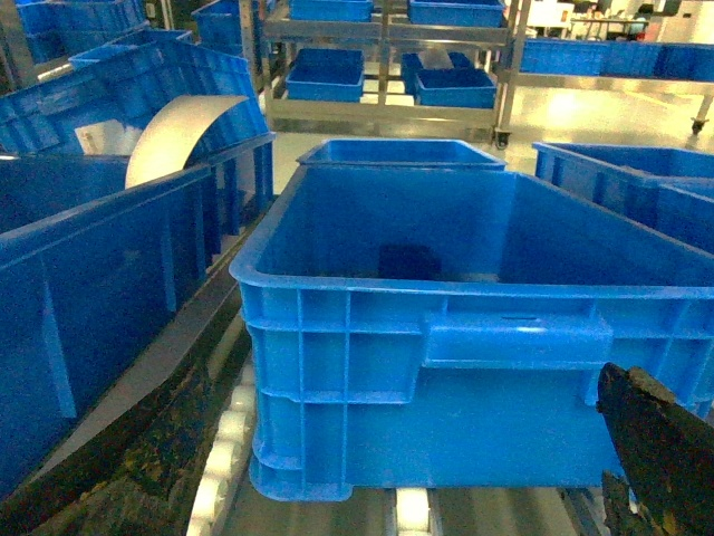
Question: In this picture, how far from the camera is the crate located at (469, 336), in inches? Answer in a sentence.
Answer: In camera coordinates, the crate located at (469, 336) has a depth of 9.4 in.

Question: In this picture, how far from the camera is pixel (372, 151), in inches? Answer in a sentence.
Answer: In camera coordinates, pixel (372, 151) has a depth of 41.2 in.

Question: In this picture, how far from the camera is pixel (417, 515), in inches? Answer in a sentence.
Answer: In camera coordinates, pixel (417, 515) has a depth of 12.0 in.

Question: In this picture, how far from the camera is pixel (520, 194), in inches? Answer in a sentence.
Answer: In camera coordinates, pixel (520, 194) has a depth of 24.2 in.

